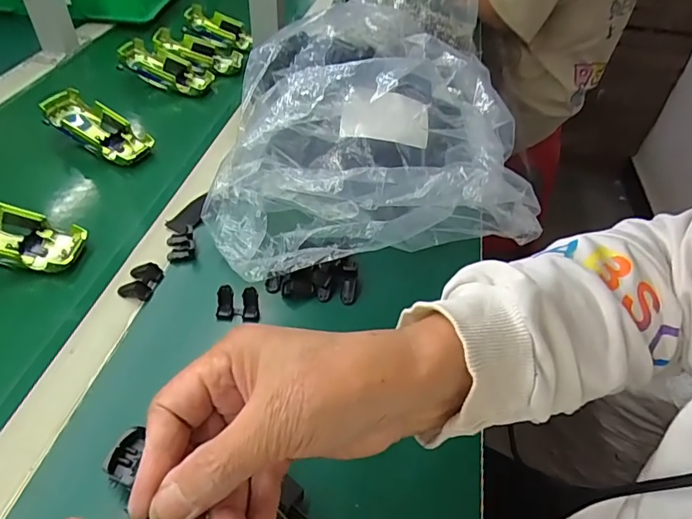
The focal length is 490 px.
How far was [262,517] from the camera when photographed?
209 mm

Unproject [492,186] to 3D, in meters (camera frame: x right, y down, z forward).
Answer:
(0.138, -0.068, 0.457)

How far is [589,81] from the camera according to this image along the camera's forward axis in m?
1.138

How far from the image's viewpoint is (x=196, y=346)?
451mm

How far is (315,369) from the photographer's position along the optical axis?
201mm

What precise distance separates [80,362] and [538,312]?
348 mm

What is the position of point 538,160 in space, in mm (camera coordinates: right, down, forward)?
(566, -291, 1427)

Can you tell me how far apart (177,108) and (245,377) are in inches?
25.18

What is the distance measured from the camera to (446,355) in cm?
21.6

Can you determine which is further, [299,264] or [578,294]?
[299,264]

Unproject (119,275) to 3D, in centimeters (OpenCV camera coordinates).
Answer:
(-21.5, 1.5, 46.0)

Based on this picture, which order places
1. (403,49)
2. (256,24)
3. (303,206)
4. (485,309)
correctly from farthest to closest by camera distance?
(256,24), (403,49), (303,206), (485,309)

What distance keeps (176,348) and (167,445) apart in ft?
0.814

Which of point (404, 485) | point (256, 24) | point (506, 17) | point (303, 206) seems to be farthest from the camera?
point (506, 17)

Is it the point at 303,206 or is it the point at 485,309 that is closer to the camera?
the point at 485,309

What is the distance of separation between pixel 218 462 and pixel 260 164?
0.324 metres

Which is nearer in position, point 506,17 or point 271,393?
point 271,393

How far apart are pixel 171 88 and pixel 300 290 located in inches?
17.71

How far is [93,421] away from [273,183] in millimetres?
261

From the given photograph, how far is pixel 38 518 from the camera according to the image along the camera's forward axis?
1.050 ft

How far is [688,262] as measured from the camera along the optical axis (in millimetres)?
271

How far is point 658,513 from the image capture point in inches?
9.74

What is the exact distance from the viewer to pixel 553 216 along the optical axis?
167.9 cm
